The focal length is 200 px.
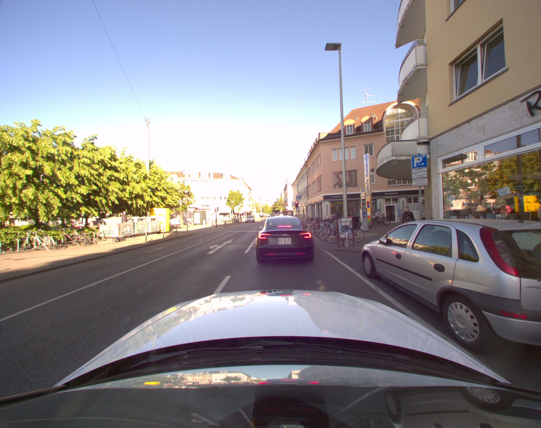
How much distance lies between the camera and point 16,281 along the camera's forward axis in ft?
18.9

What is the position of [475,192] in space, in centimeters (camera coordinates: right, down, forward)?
(815, -79, 820)

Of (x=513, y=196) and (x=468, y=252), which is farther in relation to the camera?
(x=513, y=196)

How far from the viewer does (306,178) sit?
1638 inches

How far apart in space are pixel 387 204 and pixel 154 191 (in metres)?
26.0

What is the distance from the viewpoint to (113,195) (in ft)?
48.8

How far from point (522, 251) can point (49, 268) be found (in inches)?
453

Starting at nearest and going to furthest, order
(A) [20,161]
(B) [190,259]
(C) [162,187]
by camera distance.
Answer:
(B) [190,259], (A) [20,161], (C) [162,187]

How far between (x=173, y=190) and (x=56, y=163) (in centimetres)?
1036

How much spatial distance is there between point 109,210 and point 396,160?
18.6 meters

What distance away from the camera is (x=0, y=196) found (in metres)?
9.20

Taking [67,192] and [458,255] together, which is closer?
[458,255]

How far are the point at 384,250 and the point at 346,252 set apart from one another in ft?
12.2

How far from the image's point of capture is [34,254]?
945cm

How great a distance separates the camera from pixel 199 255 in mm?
7833

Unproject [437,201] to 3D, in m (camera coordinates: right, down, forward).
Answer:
(6.70, -0.46, 8.28)

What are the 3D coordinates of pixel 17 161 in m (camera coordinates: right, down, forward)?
(-11.89, -2.35, 9.38)

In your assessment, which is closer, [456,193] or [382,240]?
[382,240]

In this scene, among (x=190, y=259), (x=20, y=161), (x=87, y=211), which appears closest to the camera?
(x=190, y=259)

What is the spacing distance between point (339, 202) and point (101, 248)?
28.5 metres

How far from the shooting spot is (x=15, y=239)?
9.84 meters

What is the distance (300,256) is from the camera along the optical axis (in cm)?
577

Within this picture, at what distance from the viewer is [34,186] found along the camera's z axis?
34.3 ft
